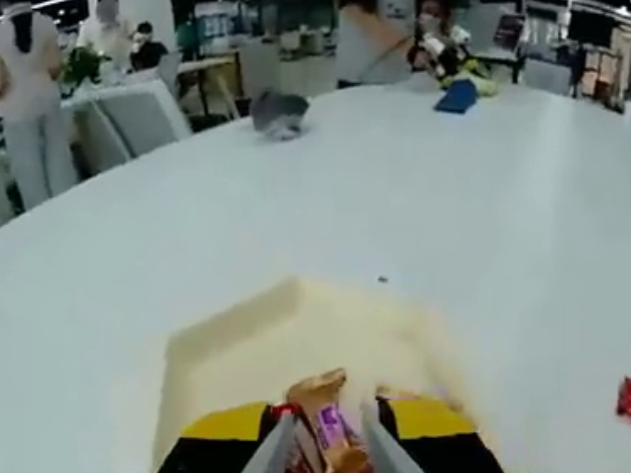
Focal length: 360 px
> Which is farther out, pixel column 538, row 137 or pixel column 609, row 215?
pixel column 538, row 137
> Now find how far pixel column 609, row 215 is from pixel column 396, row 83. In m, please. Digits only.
0.999
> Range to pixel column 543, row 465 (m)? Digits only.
0.163
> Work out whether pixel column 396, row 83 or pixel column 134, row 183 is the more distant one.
pixel column 396, row 83
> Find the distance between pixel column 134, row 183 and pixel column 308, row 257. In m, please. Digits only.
0.383
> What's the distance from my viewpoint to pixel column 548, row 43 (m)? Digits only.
3.832
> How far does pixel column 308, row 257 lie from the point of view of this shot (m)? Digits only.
0.368
